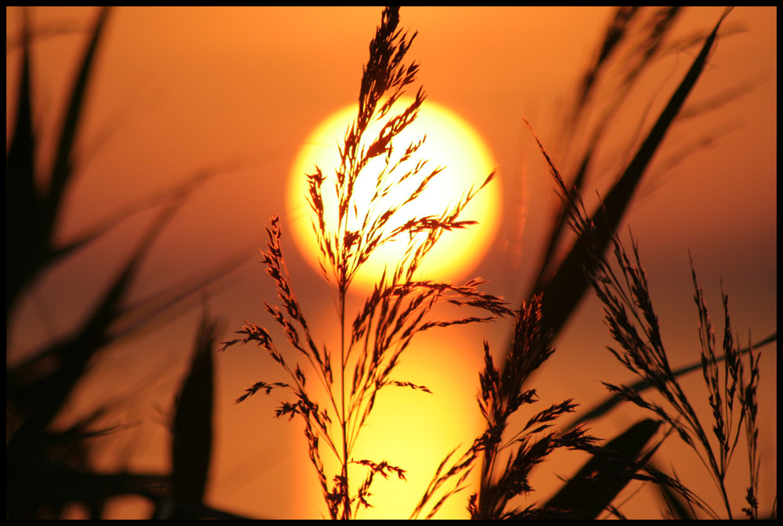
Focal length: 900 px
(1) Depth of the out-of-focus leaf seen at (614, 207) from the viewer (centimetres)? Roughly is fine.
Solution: Approximately 47 cm.
